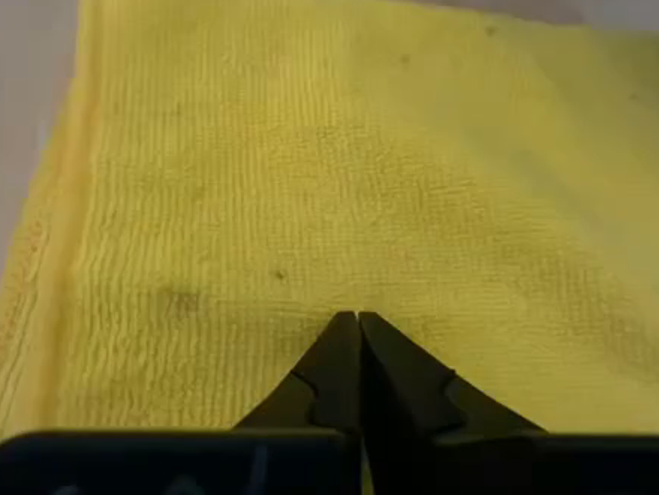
[request] Depth of the spot at pixel (463, 383) from the viewer? Measure in cm.
[reply] 7.2 cm
[request] the spot at pixel (472, 203) further than 23 cm from cam
True or false?
[reply] False
[request] How far is the spot at pixel (125, 39) from me, looking through this camera? Measure in cm.
[reply] 13.3 cm
[request] distance from the spot at pixel (463, 383) to the spot at pixel (252, 236)? Measure in cm.
[reply] 6.2 cm
[request] Camera-to-spot at pixel (483, 125) range? Measure in cm.
[reply] 14.1 cm
